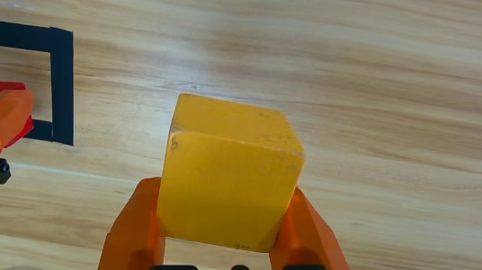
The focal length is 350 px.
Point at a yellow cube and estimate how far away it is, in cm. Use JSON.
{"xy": [235, 156], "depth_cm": 10.9}
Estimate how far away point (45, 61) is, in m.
0.300
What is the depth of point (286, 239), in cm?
11.3
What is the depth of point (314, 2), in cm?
26.7
